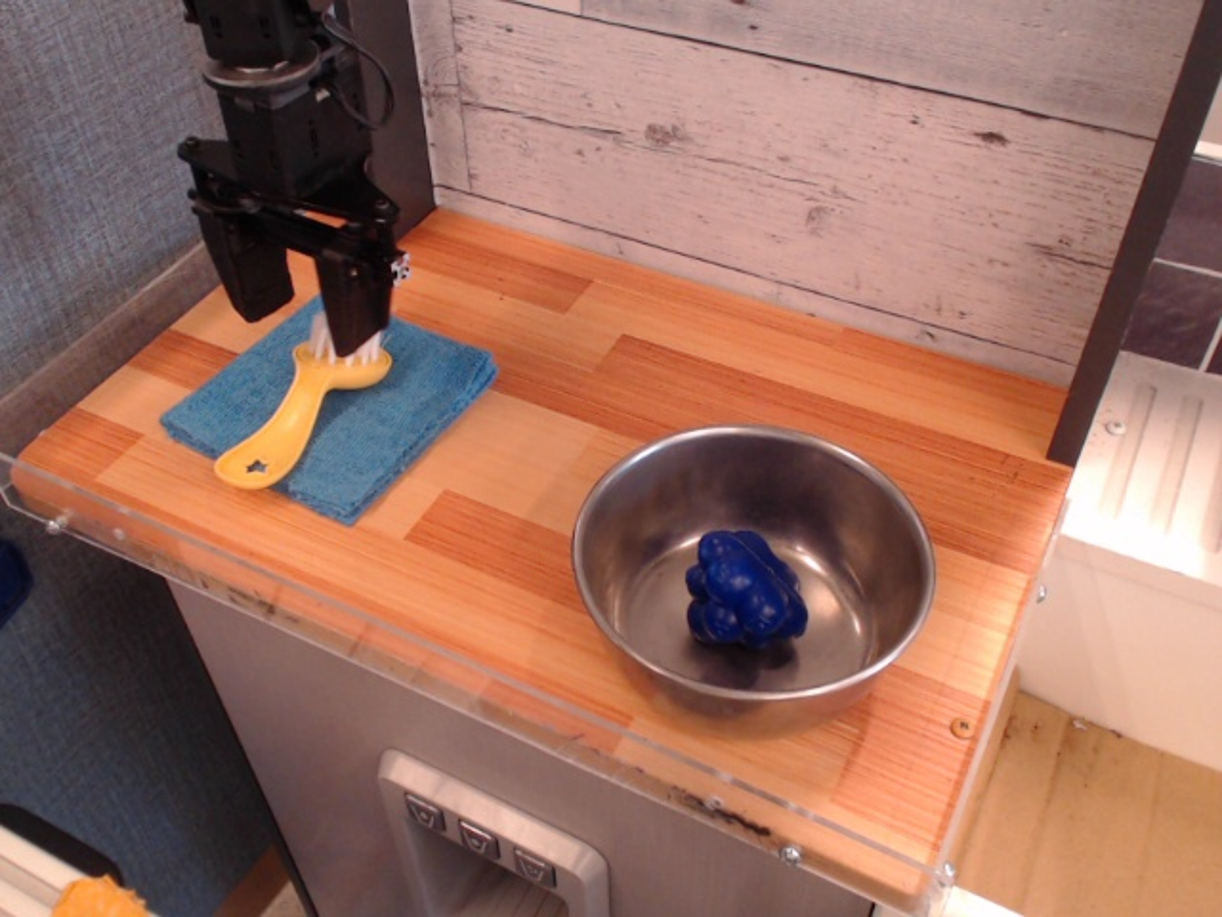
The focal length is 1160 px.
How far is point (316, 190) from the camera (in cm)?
42.0
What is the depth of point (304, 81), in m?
0.390
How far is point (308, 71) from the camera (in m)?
0.390
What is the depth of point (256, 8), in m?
0.374
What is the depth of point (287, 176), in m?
0.409
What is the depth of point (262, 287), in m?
0.471
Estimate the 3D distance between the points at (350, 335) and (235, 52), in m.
0.107
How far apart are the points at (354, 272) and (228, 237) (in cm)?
6.2
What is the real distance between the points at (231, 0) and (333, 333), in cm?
12.2
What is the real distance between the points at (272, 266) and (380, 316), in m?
0.054
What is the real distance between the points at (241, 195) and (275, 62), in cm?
7.7
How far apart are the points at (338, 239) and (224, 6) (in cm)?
8.5
